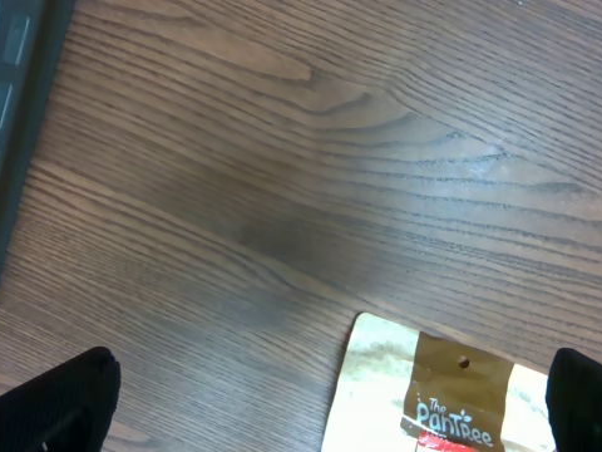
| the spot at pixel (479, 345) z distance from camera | 26.8cm |
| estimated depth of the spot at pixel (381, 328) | 27.2cm |
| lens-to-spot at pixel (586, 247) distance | 25.1cm |
